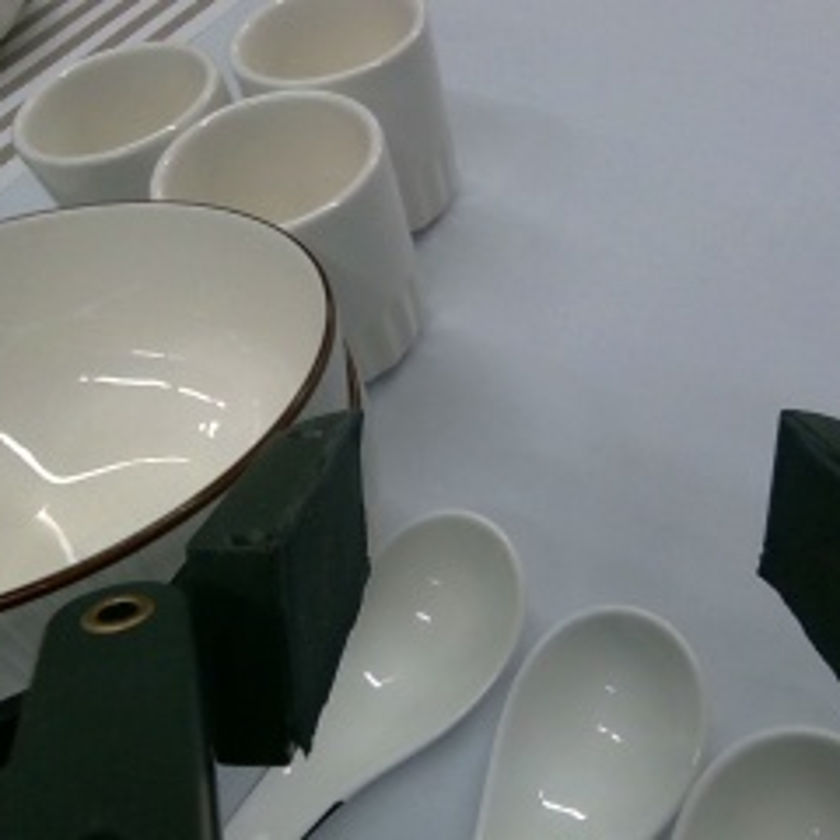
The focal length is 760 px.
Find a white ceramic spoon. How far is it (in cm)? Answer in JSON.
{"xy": [603, 729], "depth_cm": 16.5}
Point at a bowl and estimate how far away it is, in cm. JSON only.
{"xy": [36, 383], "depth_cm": 17.4}
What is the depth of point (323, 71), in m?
0.268
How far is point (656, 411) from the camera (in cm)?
22.4
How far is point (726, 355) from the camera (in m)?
0.233
